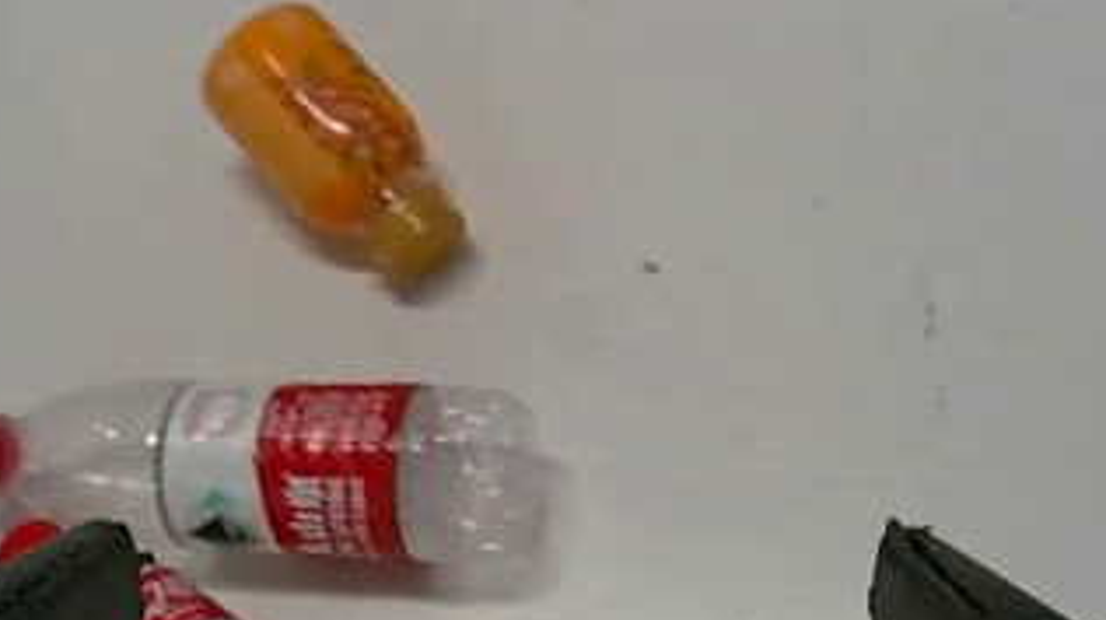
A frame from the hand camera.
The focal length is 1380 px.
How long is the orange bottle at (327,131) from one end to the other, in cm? 12.7cm end to end.
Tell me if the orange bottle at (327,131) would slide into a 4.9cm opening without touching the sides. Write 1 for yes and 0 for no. 0
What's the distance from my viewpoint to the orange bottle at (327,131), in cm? Looks like 54.1cm.
